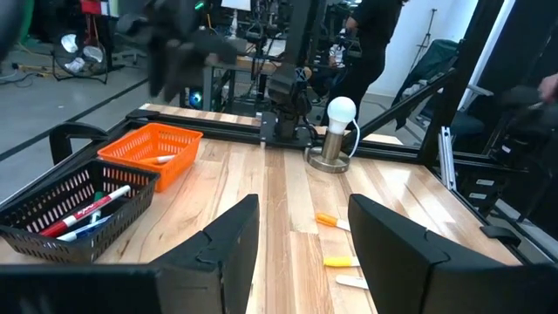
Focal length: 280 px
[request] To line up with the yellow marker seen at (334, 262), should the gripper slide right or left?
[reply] Right
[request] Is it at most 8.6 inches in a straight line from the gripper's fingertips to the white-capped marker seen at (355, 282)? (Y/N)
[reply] N
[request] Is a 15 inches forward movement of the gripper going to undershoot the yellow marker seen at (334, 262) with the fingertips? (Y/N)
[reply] N
